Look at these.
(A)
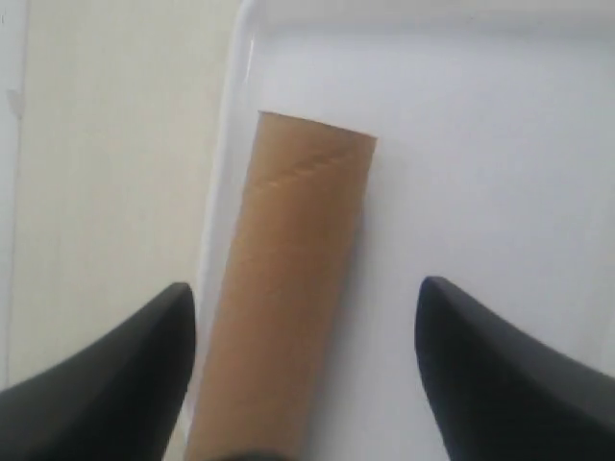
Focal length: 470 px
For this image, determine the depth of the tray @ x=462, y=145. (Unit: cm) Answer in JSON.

{"result_cm": 19.8}

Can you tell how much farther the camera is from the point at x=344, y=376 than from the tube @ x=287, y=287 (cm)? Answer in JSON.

{"result_cm": 6.3}

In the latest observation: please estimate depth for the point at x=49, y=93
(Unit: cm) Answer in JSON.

{"result_cm": 34.3}

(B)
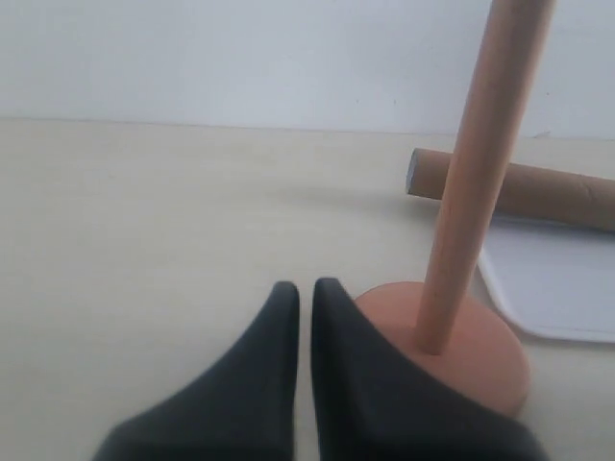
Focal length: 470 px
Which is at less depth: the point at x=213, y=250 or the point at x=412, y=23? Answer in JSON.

{"result": "point at x=213, y=250"}

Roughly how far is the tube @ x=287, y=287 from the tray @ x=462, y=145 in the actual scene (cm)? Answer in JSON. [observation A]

{"result_cm": 9.6}

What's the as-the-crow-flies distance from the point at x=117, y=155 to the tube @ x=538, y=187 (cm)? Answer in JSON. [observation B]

{"result_cm": 47.8}

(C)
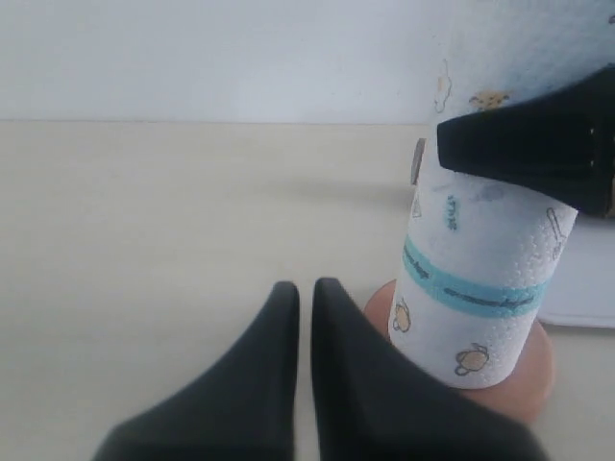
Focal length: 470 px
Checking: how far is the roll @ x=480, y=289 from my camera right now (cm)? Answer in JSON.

{"result_cm": 22.6}

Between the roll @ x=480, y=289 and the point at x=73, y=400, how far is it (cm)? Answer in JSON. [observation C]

{"result_cm": 25.4}

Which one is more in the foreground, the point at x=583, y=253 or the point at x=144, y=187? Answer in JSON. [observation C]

{"result": "point at x=583, y=253"}

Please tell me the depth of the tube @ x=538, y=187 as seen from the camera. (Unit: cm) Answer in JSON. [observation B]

{"result_cm": 45.8}

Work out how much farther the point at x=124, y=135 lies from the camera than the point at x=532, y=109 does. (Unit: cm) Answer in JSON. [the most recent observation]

{"result_cm": 46.8}

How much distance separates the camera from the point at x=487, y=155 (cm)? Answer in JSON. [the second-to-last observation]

{"result_cm": 23.4}

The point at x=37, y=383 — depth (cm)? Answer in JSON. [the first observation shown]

{"result_cm": 7.0}

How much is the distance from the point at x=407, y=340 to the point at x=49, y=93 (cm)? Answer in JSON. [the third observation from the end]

{"result_cm": 30.0}

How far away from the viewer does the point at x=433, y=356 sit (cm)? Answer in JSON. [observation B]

{"result_cm": 31.5}

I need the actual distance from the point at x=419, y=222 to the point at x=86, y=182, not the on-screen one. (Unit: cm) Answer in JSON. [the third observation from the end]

{"result_cm": 23.3}

